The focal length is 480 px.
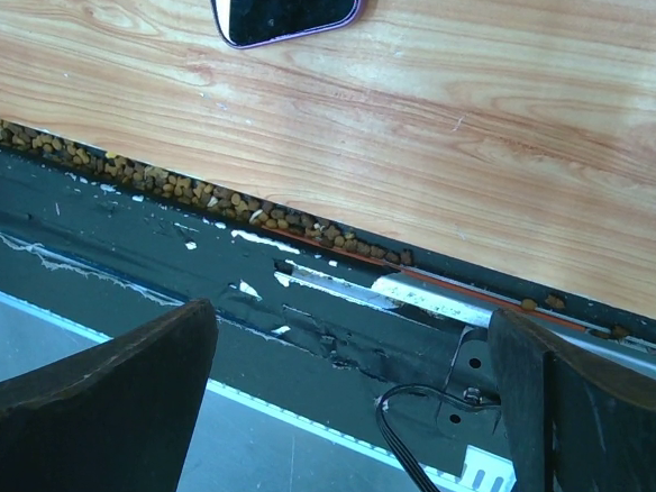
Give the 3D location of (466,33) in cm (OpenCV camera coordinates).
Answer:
(5.6, -8.6, 19.1)

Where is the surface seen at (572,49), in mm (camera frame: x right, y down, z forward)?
(94, -75, 177)

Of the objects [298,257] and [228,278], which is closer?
[298,257]

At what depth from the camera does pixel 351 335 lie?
0.274 metres

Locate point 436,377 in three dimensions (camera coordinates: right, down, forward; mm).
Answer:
(60, 73, 262)

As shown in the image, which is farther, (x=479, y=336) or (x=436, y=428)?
(x=436, y=428)

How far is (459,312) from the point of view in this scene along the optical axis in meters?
0.242

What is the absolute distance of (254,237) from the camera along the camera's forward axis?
0.277 m

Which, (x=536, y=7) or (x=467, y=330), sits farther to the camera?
(x=467, y=330)

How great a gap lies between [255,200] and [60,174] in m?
0.135

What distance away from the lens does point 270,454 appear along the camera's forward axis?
34.3 centimetres

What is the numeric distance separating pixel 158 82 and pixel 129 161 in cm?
7.1

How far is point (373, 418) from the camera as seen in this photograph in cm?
28.9

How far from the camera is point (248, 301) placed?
0.296m

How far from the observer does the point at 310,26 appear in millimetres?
205

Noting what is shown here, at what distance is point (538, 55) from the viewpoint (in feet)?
0.600

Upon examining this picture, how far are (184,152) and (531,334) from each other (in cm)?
21.8

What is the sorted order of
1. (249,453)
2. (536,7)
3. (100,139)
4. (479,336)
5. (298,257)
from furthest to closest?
(249,453), (100,139), (298,257), (479,336), (536,7)

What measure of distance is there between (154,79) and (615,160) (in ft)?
0.741

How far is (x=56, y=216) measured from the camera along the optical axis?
33.6cm

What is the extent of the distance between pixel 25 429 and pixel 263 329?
0.751 feet

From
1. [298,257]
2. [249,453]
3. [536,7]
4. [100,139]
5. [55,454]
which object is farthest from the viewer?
[249,453]

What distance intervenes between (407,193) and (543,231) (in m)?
0.064
